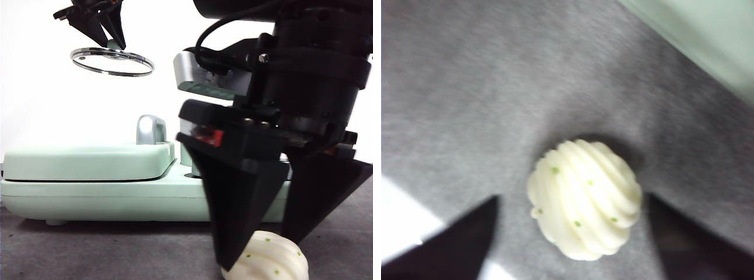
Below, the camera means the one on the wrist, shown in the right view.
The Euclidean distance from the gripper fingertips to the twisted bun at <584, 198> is 1.1 cm.
